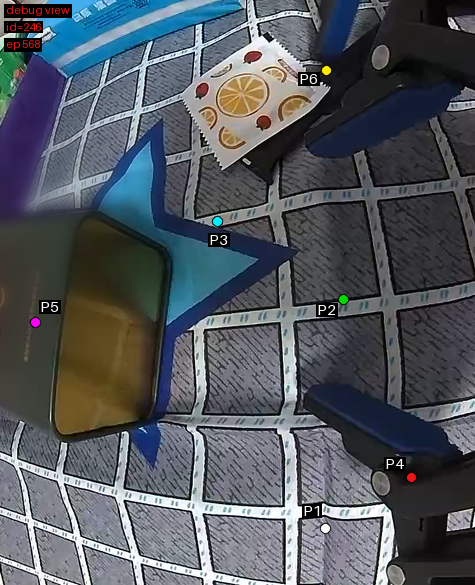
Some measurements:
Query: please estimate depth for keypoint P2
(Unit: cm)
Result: 12.7
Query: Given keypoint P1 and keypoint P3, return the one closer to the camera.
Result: keypoint P1
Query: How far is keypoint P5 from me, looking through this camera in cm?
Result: 10.2
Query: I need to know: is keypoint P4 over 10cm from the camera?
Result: no
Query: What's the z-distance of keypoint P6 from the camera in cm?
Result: 14.4
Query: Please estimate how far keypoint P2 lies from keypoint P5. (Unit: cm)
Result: 10.8
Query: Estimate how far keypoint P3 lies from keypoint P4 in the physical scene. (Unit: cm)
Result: 12.2
